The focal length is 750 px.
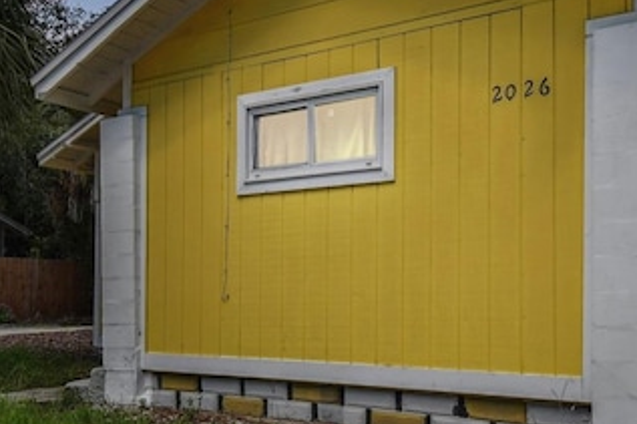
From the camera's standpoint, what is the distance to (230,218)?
19.8 feet

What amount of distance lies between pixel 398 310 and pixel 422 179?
0.91 metres

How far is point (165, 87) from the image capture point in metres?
6.58

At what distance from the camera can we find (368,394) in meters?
5.31

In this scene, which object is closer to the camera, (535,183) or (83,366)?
(535,183)

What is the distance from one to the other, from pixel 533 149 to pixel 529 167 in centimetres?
11

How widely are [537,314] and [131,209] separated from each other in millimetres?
3670

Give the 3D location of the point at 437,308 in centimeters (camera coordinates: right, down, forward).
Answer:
(79, 64, 496)

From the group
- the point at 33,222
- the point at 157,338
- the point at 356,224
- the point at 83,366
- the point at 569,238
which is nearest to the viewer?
the point at 569,238

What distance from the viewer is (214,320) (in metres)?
6.09

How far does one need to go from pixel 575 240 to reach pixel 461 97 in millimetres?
1216

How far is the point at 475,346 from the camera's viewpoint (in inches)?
188

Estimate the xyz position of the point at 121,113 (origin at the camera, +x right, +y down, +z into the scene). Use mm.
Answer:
(-1760, -877, 6779)

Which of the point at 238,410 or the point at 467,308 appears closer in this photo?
the point at 467,308

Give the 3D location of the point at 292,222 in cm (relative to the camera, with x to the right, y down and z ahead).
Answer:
(-20, 8, 571)

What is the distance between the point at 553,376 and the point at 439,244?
3.67 ft

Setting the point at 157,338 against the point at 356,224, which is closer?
the point at 356,224

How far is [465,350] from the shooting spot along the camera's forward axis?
482 centimetres

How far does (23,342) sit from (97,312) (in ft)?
11.3

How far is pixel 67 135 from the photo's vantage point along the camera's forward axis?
32.8ft

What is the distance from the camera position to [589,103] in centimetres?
447

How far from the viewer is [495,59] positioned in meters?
4.86

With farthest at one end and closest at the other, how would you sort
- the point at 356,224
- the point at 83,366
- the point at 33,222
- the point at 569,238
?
the point at 33,222, the point at 83,366, the point at 356,224, the point at 569,238
